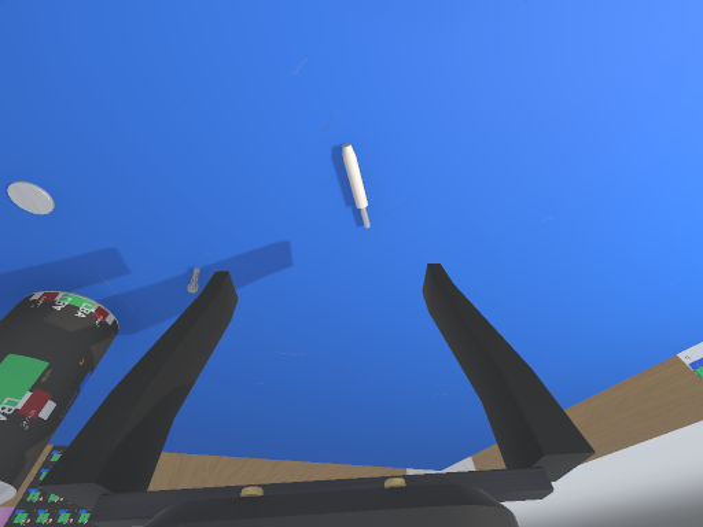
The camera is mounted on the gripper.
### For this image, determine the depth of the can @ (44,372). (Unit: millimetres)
~187 millimetres

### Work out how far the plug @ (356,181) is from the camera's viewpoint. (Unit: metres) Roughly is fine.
~0.18 metres

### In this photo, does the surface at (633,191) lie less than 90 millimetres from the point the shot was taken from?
no

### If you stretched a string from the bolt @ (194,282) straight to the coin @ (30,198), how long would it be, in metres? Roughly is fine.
~0.10 metres

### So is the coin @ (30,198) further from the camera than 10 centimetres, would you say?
yes

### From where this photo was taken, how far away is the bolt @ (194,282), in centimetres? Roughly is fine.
~22 centimetres

